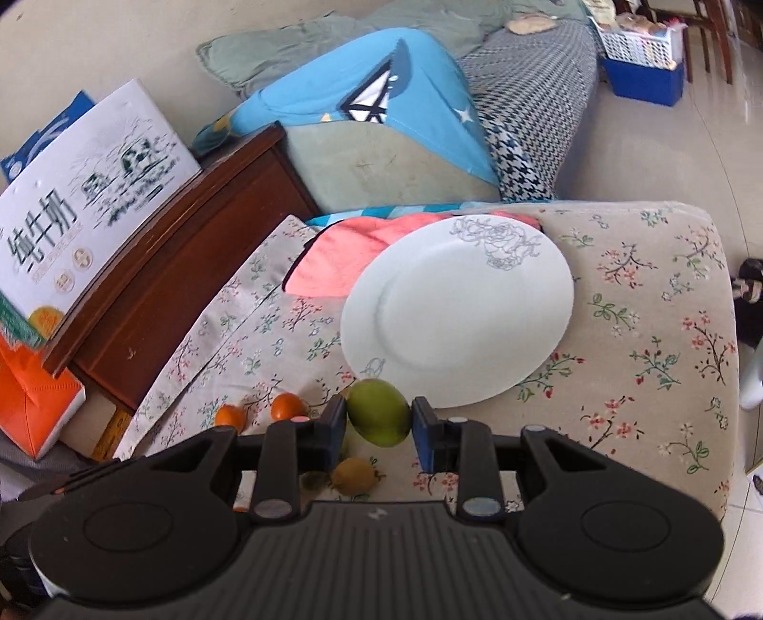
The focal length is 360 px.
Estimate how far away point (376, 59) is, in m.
0.321
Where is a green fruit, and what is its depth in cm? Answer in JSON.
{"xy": [377, 409], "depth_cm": 13.4}
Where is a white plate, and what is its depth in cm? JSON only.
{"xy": [465, 304], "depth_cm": 29.2}
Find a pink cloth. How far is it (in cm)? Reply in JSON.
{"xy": [329, 267], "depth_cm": 39.9}
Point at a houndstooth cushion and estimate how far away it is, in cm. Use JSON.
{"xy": [531, 85], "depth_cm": 55.5}
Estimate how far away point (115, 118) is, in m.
0.337
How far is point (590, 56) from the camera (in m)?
0.915
